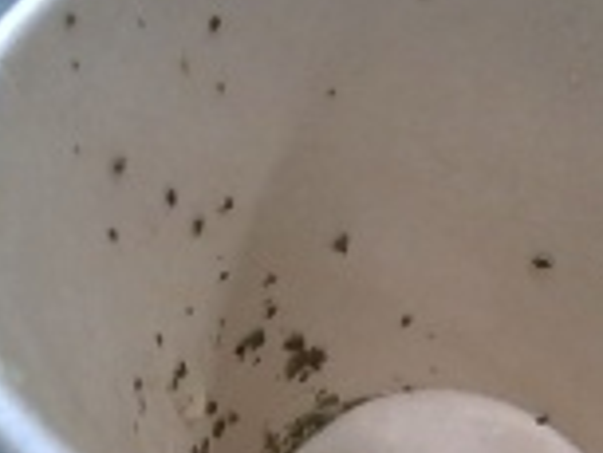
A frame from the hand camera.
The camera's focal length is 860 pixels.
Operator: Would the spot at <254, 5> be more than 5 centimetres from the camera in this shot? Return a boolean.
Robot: True
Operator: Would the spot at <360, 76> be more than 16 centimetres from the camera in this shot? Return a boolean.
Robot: False
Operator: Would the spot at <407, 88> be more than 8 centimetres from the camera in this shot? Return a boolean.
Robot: True
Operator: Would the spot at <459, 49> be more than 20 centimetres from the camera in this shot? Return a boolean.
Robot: False
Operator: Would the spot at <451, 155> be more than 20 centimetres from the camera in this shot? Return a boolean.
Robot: False
